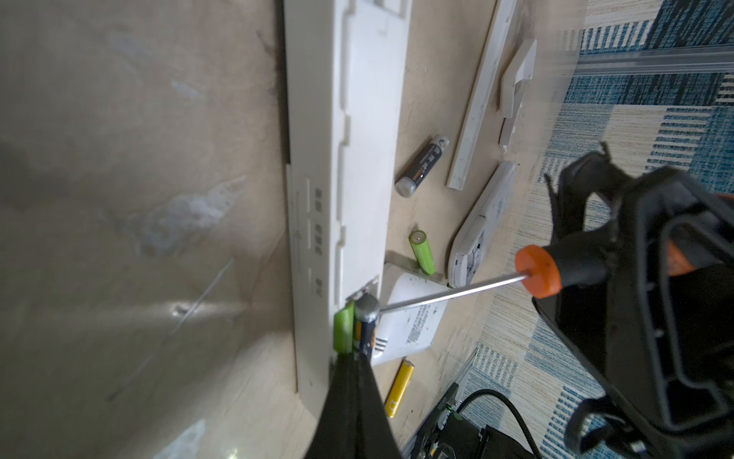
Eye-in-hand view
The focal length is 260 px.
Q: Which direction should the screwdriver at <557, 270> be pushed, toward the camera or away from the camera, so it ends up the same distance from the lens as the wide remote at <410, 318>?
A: Away from the camera
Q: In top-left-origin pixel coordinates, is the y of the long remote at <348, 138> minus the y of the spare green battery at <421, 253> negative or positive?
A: Negative
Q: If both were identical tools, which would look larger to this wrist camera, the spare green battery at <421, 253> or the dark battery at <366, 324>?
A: The dark battery
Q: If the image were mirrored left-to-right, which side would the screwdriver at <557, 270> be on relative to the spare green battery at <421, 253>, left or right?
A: Left
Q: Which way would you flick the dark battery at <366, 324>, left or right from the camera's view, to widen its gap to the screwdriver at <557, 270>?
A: Left
